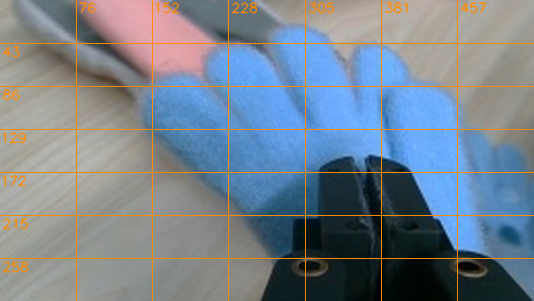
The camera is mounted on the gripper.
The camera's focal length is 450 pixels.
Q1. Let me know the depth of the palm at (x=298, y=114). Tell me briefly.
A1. Estimated at 137 mm.

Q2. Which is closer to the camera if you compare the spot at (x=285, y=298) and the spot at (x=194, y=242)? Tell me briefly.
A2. Pretty sure it's the spot at (x=285, y=298).

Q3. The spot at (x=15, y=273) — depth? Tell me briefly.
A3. The spot at (x=15, y=273) sits about 198 mm away.

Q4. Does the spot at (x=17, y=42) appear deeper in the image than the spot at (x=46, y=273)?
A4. yes

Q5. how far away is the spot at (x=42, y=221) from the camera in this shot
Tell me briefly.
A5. 211 mm.

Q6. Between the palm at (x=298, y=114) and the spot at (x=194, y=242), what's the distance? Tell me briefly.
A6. Looks like 102 mm.

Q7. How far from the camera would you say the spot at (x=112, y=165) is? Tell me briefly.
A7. I'd estimate 229 mm.

